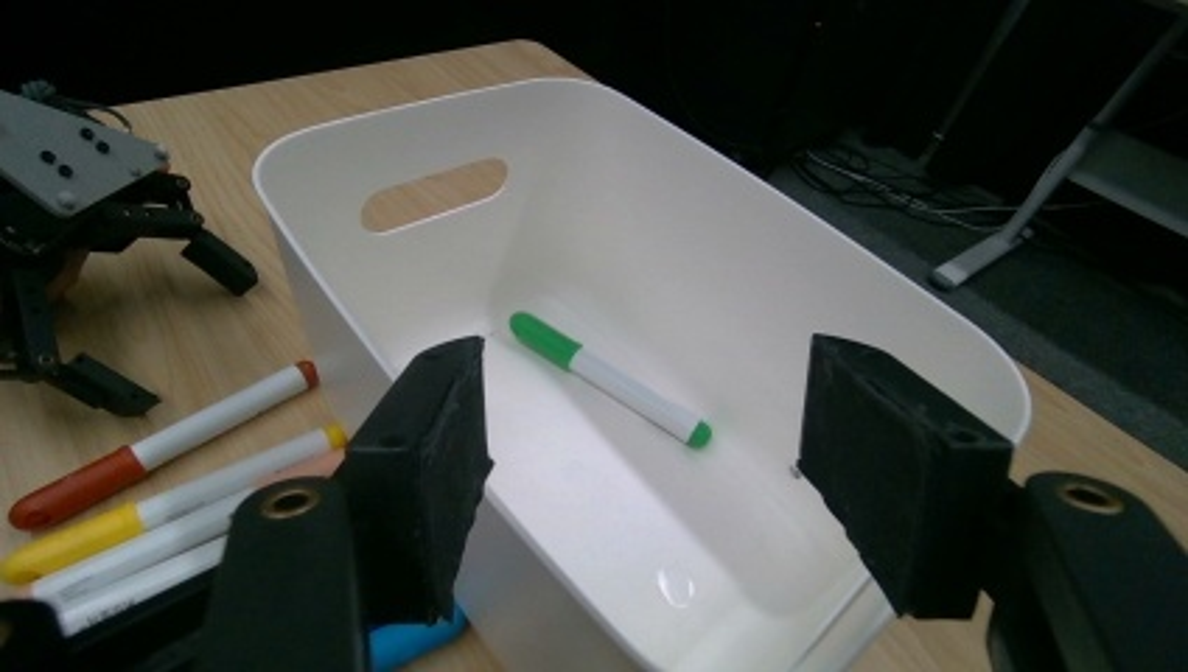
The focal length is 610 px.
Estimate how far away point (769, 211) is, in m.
0.269
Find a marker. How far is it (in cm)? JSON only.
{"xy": [550, 343], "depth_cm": 36.0}
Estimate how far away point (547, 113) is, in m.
0.313
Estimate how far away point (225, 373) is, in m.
0.333
